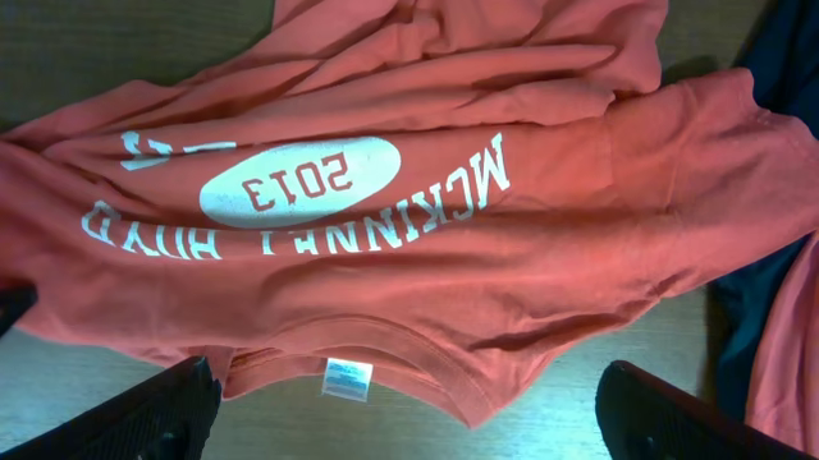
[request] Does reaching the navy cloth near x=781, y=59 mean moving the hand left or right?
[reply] Right.
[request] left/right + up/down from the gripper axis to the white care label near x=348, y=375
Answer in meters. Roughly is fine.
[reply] Left: 0.04 m, down: 0.16 m.
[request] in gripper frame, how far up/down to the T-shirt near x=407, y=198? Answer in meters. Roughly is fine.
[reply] Down: 0.03 m.
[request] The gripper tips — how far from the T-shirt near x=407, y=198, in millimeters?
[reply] 212 mm.
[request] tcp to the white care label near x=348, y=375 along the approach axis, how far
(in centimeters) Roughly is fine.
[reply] 17 cm.
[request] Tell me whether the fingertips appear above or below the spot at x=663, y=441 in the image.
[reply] Above.
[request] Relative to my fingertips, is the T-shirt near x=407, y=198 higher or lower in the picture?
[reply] Higher.
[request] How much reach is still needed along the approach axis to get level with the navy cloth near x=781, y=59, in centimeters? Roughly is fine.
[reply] 27 cm.
